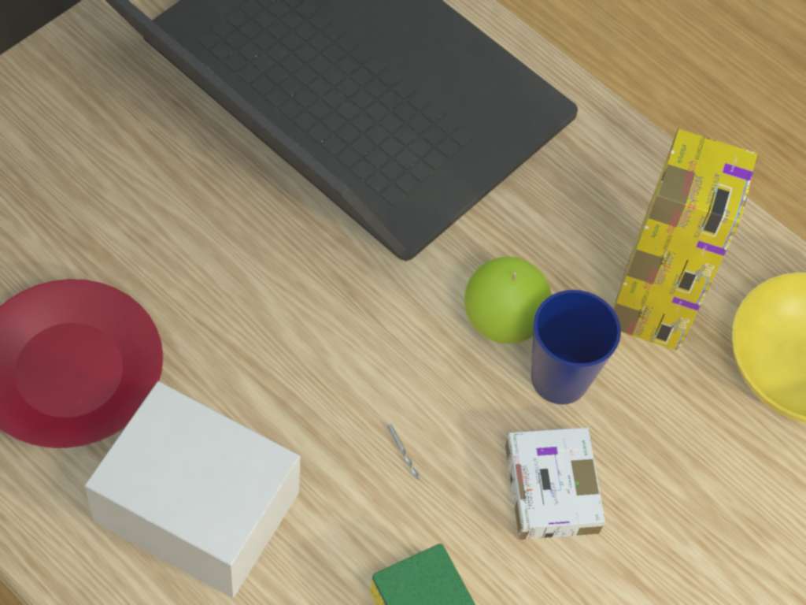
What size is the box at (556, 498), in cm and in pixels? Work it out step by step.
Real size ≈ 8.9 cm
Edge pixels: (546, 430), (562, 536)
Size in the image = sqrt((562 - 546)^2 + (536 - 430)^2) = 107 px
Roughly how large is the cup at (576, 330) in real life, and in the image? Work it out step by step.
Real size ≈ 10.0 cm
Edge pixels: (573, 402), (579, 290)
Size in the image = sqrt((579 - 573)^2 + (402 - 290)^2) = 112 px
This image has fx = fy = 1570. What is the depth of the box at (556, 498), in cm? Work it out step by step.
Distance from the camera = focal length * real size / size in the image = 1570 * 8.9 / 107 = 130.6 cm
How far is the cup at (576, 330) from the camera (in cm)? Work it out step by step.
Distance from the camera = focal length * real size / size in the image = 1570 * 10.0 / 112 = 140.2 cm
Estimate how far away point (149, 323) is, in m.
1.344
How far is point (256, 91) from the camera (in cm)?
148.2
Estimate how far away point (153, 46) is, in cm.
150.8
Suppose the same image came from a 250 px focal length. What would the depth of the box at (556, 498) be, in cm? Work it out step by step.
Distance from the camera = focal length * real size / size in the image = 250 * 8.9 / 107 = 20.8 cm
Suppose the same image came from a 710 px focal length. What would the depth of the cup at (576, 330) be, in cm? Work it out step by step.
Distance from the camera = focal length * real size / size in the image = 710 * 10.0 / 112 = 63.4 cm
